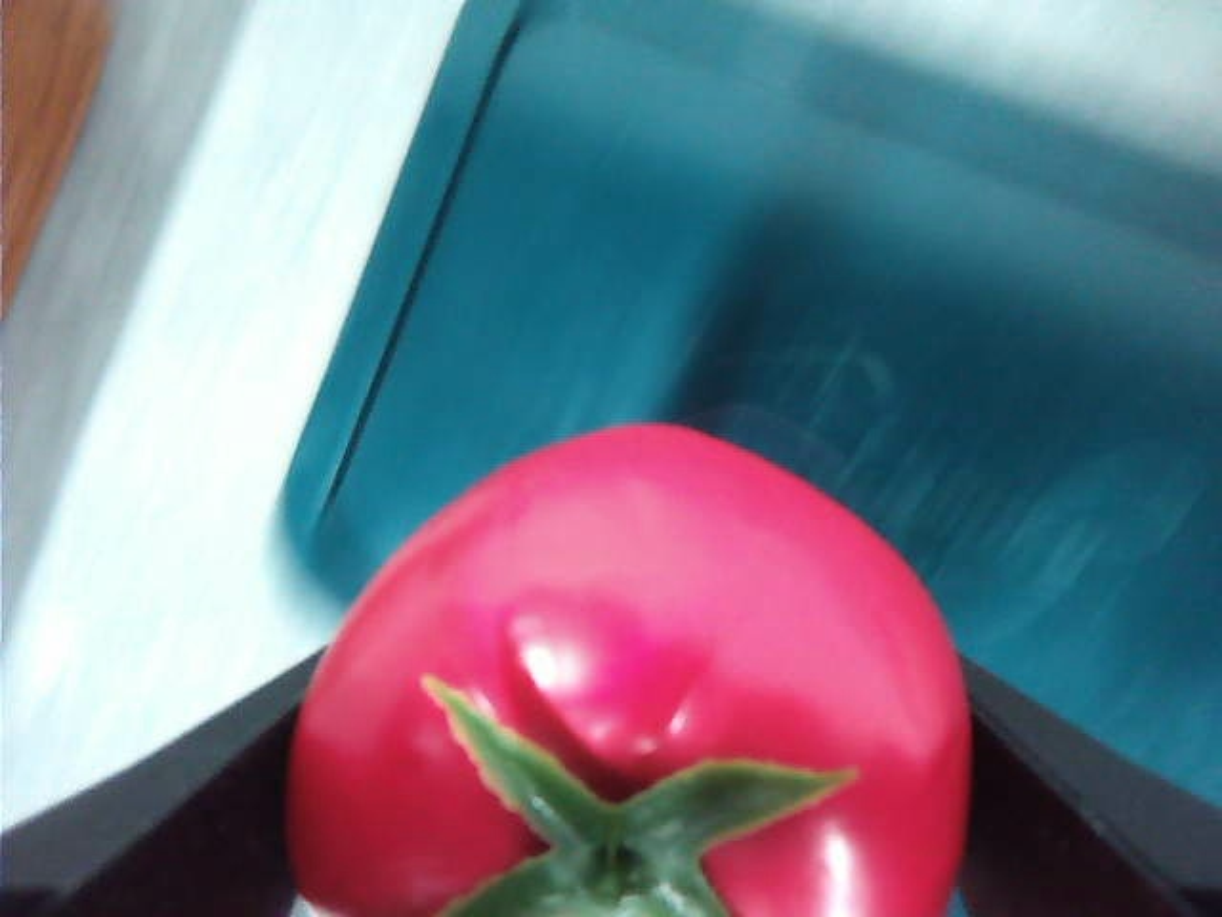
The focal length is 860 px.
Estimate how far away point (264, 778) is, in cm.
9.6
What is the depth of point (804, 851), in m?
0.08
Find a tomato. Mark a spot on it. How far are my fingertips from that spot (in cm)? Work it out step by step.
Where the fingertips would meet: at (633, 663), depth ≈ 12.3 cm
Tomato: at (646, 600), depth ≈ 8.5 cm
Ahead = object depth - fingertip depth = 8.5 - 12.3 = -3.8 cm
Right of the fingertips ≈ 0.1 cm
Down from the fingertips ≈ -1.5 cm
Total distance = √(ahead² + right² + down²) = √((-3.8)² + 0.1² + (-1.5)²) = 4.1 cm
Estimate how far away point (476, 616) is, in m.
0.09
